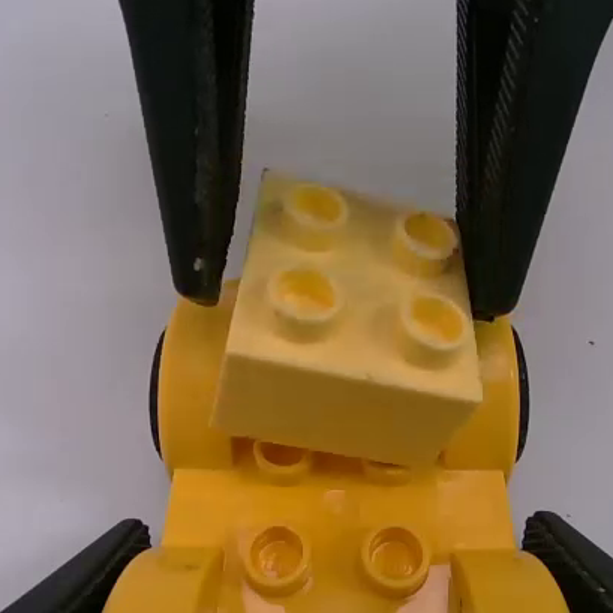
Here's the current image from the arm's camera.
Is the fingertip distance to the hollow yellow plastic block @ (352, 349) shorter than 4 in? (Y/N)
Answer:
Y.
